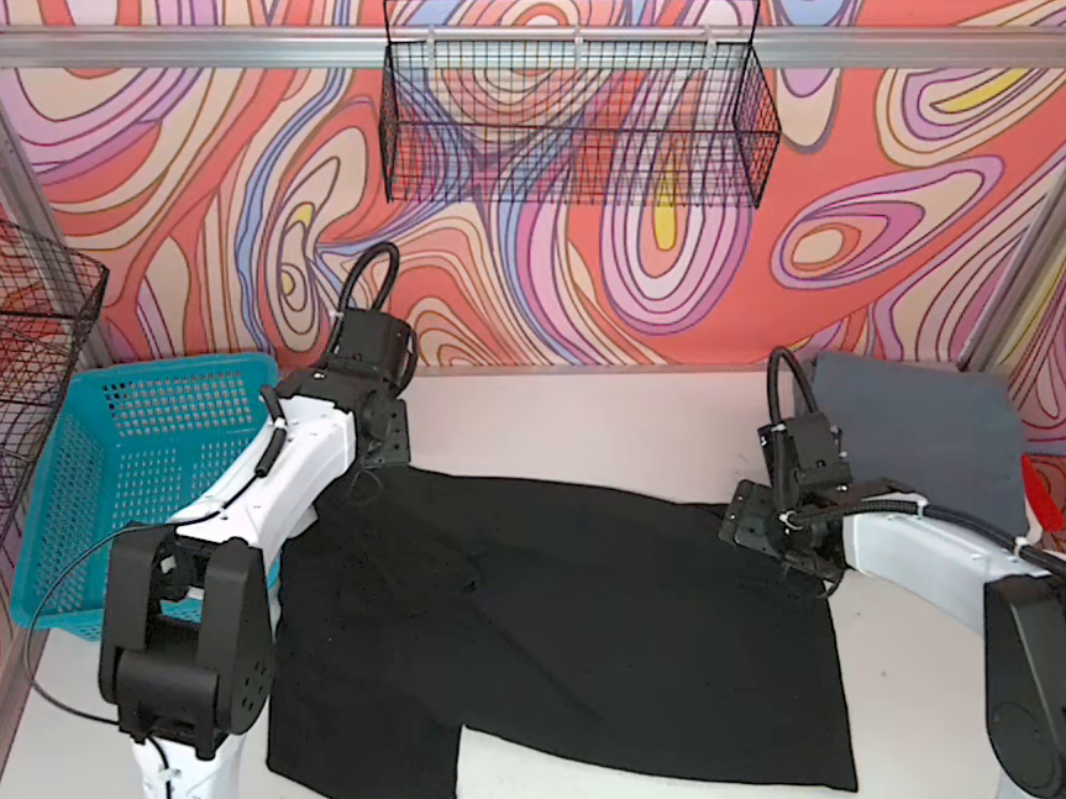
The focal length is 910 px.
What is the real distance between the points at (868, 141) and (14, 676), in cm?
113.9
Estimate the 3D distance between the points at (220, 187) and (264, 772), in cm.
66.5
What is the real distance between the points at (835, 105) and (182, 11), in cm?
70.7
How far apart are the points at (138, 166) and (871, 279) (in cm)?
92.0
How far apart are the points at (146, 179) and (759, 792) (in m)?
0.946
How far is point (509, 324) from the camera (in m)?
1.242
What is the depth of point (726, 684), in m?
0.842
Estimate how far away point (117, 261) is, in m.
1.131
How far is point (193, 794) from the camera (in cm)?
58.4
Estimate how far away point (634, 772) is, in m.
0.892
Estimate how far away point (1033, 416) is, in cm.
116.5
